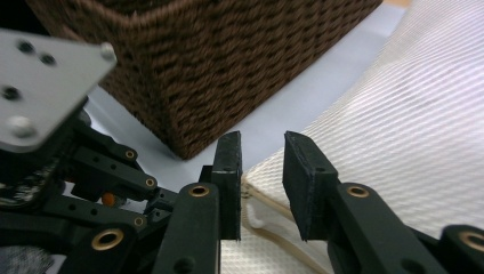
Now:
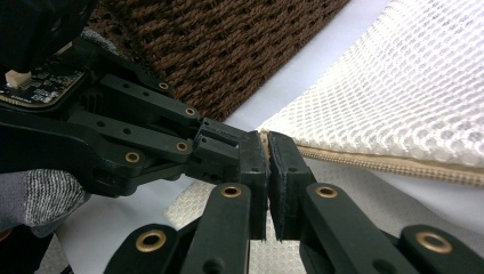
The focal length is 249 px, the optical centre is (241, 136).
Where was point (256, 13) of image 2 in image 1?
[258, 51]
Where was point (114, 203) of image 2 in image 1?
hidden
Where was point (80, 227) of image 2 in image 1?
hidden
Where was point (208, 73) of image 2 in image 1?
[206, 101]
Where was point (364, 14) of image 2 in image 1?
[349, 58]
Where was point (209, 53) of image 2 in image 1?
[211, 84]
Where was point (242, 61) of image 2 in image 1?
[238, 91]
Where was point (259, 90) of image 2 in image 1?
[248, 117]
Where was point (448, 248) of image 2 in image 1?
on the gripper
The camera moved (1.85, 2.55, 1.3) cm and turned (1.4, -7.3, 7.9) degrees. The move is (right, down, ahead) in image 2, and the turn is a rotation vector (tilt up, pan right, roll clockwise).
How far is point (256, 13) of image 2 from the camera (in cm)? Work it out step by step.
Match in image 1: (258, 51)
Lens distortion: small
Corrected for the turn = (258, 51) rotated by (-1.4, 7.3, -7.9) degrees = (278, 53)
Disparity in y = 53 - 13 = 40 px
Pixels from centre = 53 - 136 = -83 px
Depth = (focal length × move down - pixels from centre × move ahead) / disparity = (249 × 2.55 - (-83) × 1.3) / 40 = (634.95 - (-107.9)) / 40 = 742.85 / 40 = 18.6 cm
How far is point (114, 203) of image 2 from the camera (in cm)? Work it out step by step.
Match in image 1: hidden, so can't triangulate
Depth by eye ≈ 18.2 cm
